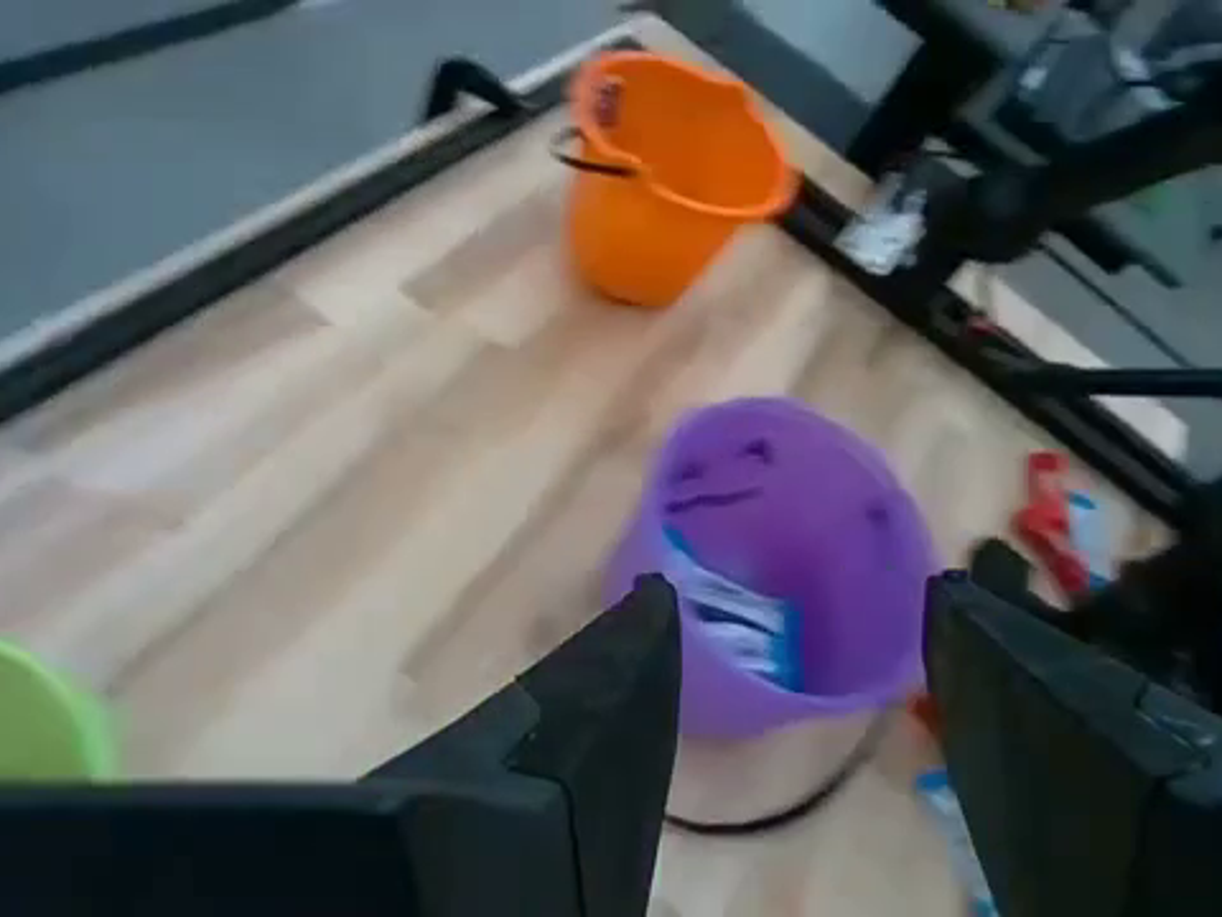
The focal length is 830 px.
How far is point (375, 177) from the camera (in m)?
0.595
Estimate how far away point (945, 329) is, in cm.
80.1
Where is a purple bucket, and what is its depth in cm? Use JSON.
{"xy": [787, 508], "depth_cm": 53.0}
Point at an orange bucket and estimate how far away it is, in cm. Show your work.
Pixel: (681, 166)
Opposite edges: (567, 234), (743, 88)
Apparent size = sqrt((743 - 567)**2 + (234 - 88)**2) = 229 px
Physical size ~ 17.8 cm
Distance = focal length * physical size / apparent size = 830 * 17.8 / 229 = 64.5 cm
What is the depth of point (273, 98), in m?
1.741
